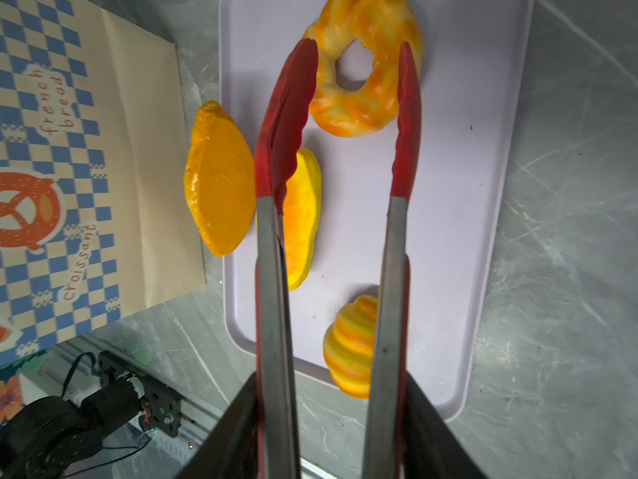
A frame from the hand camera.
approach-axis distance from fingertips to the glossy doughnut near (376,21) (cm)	18.0
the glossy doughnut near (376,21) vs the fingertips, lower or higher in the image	higher
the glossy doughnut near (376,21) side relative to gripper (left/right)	right
